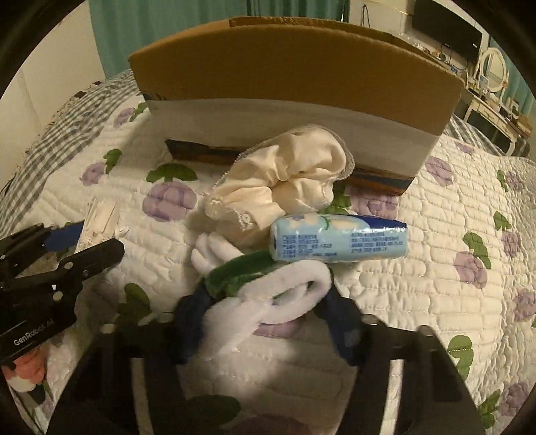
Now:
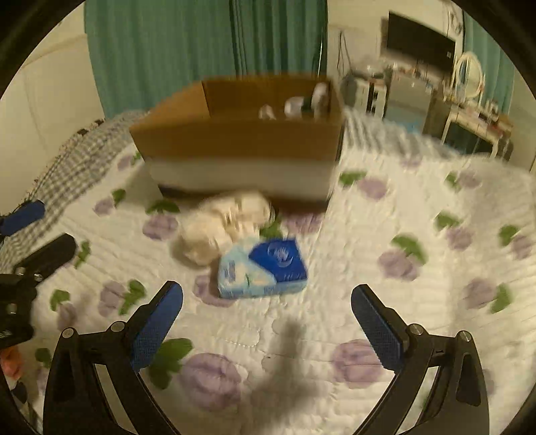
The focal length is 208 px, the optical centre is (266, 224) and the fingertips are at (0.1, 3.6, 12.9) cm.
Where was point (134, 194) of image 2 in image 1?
[133, 155]
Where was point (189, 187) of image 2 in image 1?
[217, 142]
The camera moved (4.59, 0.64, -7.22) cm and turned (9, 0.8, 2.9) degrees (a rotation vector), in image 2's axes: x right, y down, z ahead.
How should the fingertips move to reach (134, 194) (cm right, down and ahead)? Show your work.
In image 1: (133, 155)
Lens distortion: too large to triangulate
Depth ≈ 26.5 cm
Right of the camera ≈ -19.9 cm
Down from the camera ≈ -4.5 cm
From the fingertips = (right, down, depth) − fingertips = (-19.9, -4.5, 26.5) − (0.1, 3.6, 12.9) = (-20.0, -8.1, 13.6) cm
Between the fingers? no
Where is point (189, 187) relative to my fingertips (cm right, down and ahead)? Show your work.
In image 1: (217, 142)
Lens distortion: too large to triangulate
Depth ≈ 21.8 cm
Right of the camera ≈ -8.6 cm
Down from the camera ≈ -4.2 cm
From the fingertips = (right, down, depth) − fingertips = (-8.6, -4.2, 21.8) − (0.1, 3.6, 12.9) = (-8.7, -7.8, 8.9) cm
Between the fingers? no
